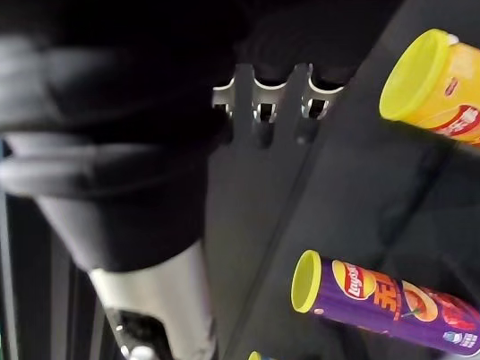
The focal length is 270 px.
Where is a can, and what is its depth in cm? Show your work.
Position in the image: (345, 293)
Edge pixels: (383, 333), (398, 280)
Size in the image = √((398 - 383)² + (333 - 280)²) = 55 px
Physical size ≈ 5.5 cm
Depth = focal length · physical size / size in the image = 270 · 5.5 / 55 = 27.0 cm
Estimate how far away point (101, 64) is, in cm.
4.4
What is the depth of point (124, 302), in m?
0.07
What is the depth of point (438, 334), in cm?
26.1
